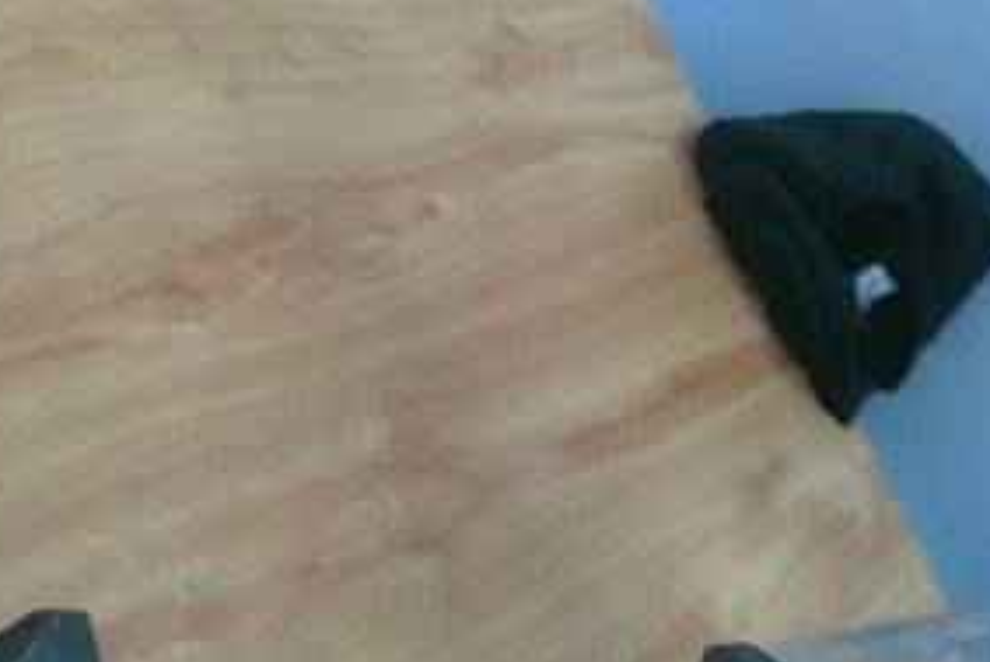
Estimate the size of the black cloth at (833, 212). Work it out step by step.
Physical size ≈ 14.7 cm
Edges: (749, 120), (940, 329)
Apparent size = sqrt((940 - 749)^2 + (329 - 120)^2) = 283 px
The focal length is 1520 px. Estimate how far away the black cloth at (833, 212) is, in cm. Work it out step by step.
Depth = focal length * physical size / apparent size = 1520 * 14.7 / 283 = 79.0 cm
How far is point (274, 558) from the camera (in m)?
0.494
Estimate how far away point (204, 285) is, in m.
0.514
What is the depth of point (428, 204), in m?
0.618
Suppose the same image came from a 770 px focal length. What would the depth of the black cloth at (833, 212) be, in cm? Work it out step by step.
Depth = focal length * physical size / apparent size = 770 * 14.7 / 283 = 40.0 cm
